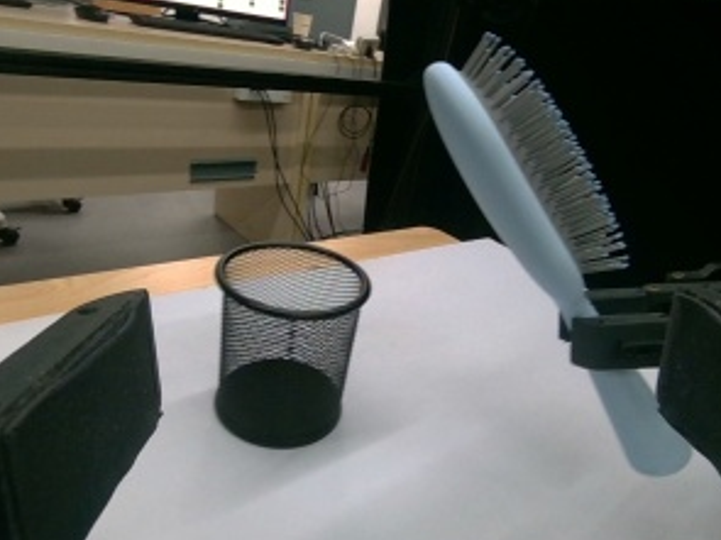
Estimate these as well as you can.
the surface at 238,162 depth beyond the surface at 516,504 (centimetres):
130
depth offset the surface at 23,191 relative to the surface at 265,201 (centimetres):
-60
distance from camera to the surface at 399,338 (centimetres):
45
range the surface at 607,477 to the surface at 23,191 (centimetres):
142
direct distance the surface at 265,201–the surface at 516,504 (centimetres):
168
